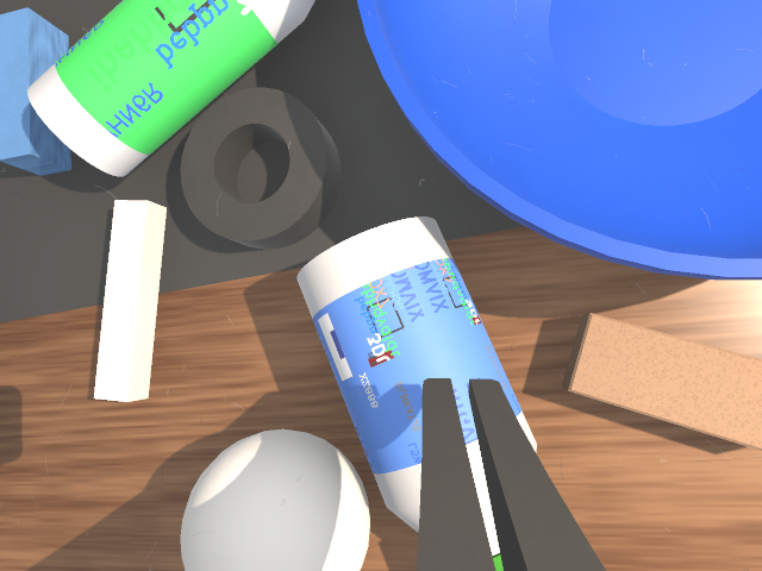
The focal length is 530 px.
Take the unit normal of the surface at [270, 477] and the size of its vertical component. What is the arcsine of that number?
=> 41°
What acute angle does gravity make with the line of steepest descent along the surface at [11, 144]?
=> 90°
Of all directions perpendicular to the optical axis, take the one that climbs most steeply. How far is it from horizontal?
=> 14°
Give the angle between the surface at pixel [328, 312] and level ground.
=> 37°
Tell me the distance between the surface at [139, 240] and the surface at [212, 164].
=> 46mm
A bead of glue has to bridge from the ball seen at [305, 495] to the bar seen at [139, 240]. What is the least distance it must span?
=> 53mm
